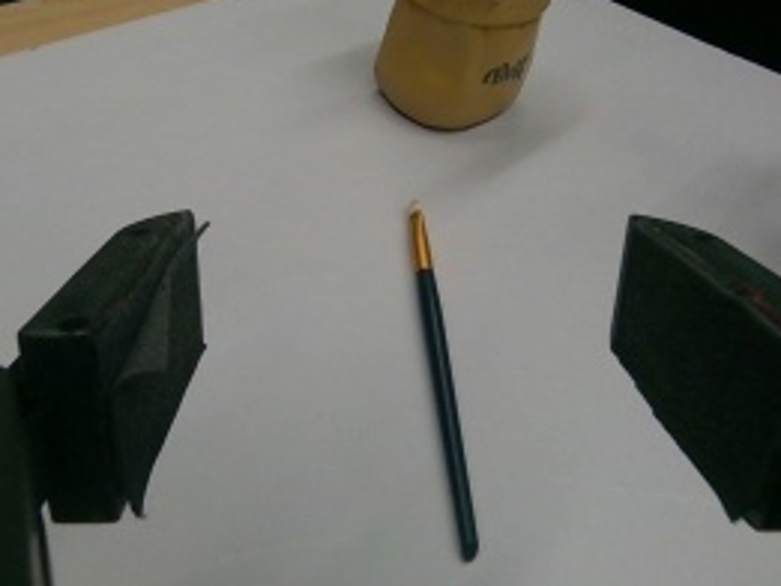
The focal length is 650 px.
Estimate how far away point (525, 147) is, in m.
0.346
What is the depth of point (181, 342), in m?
0.088
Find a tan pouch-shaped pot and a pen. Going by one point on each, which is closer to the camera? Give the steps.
Tan pouch-shaped pot: at (462, 37), depth ≈ 31.1 cm
Pen: at (426, 279), depth ≈ 25.8 cm
Compare the depths: 25.8 < 31.1
Closer: pen
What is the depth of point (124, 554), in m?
0.178
